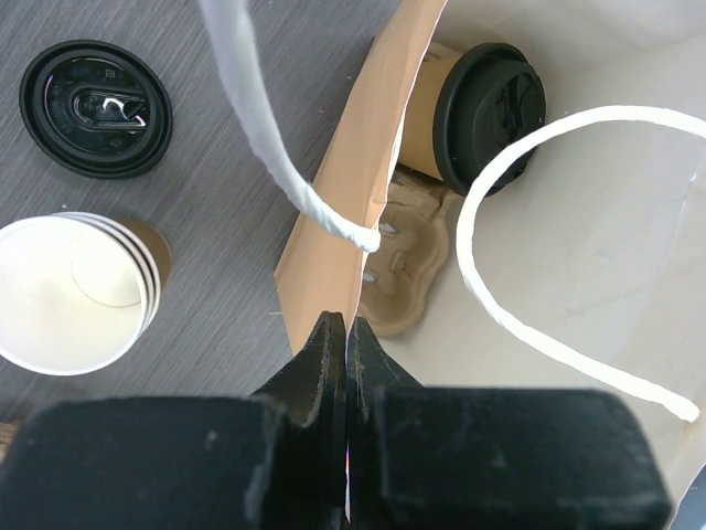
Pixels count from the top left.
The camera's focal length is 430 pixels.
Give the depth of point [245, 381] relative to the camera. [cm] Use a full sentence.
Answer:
Point [245, 381] sits 38.0 cm from the camera.
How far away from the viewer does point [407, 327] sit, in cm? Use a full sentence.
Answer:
From where the picture was taken, point [407, 327] is about 33.0 cm away.
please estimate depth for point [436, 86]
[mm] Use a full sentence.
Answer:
Point [436, 86] has a depth from the camera of 249 mm.
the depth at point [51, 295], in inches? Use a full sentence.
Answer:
From where the picture was taken, point [51, 295] is about 9.5 in away.
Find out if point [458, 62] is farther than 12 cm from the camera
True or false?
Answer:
true
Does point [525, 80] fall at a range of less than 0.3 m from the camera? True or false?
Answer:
true
